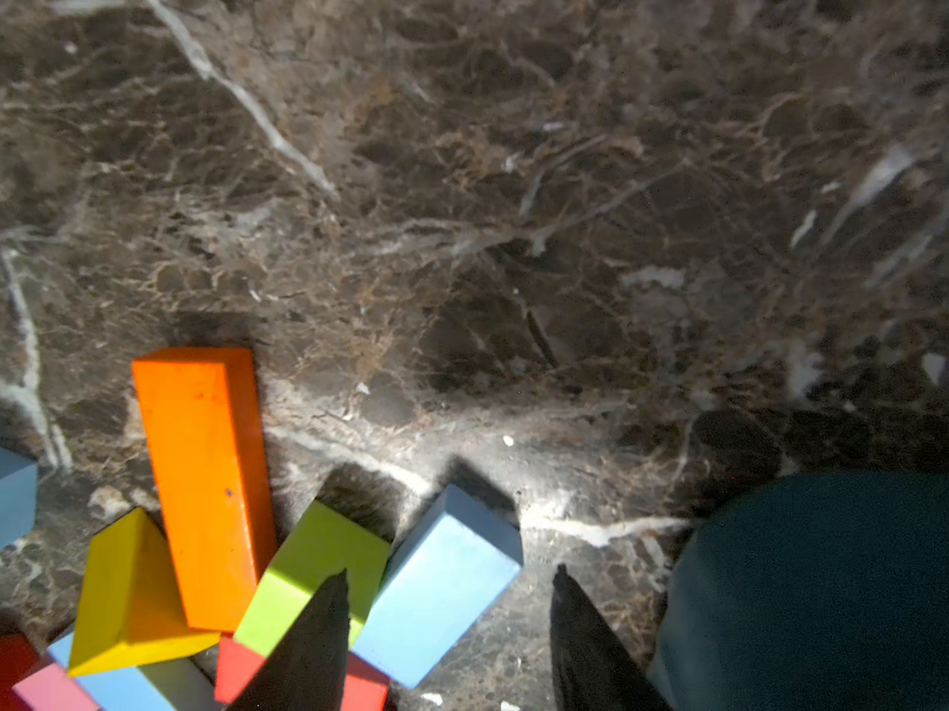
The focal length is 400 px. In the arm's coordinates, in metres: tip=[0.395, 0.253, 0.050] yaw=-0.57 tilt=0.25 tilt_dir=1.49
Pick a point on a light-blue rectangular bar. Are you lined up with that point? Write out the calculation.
Light-blue rectangular bar: at (438, 607)
Spot straight below the gripper: (456, 538)
Offset right in the image ≈ -0.006 m
Offset up in the image ≈ -0.024 m
Image right, in the arm's axes = (cos(yaw), sin(yaw)) = (cos(-0.57), sin(-0.57)) = (0.842, -0.540)
Image up, in the arm's axes = (-sin(yaw), cos(yaw)) = (0.540, 0.842)
Move = offset right · image right + offset up · image up = -0.006 · (0.842, -0.540) + (-0.024) · (0.540, 0.842) = (-0.018, -0.017) m
Target = tip + move = (0.395, 0.253) + (-0.018, -0.017) = (0.377, 0.236) m
Distance to move = √((-0.018)² + (-0.017)²) = 0.025 m
Lined up (within 0.02 m)? 0.025 ≥ 0.02, so no
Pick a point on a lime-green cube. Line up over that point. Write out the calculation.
Lime-green cube: at (312, 567)
Spot straight below the gripper: (456, 538)
Offset right in the image ≈ -0.041 m
Offset up in the image ≈ -0.008 m
Image right, in the arm's axes = (cos(yaw), sin(yaw)) = (cos(-0.57), sin(-0.57)) = (0.842, -0.540)
Image up, in the arm's axes = (-sin(yaw), cos(yaw)) = (0.540, 0.842)
Move = offset right · image right + offset up · image up = -0.041 · (0.842, -0.540) + (-0.008) · (0.540, 0.842) = (-0.039, 0.015) m
Target = tip + move = (0.395, 0.253) + (-0.039, 0.015) = (0.356, 0.268) m
Distance to move = √((-0.039)² + 0.015²) = 0.042 m
Lined up already (within 0.02 m)? 0.042 ≥ 0.02, so no
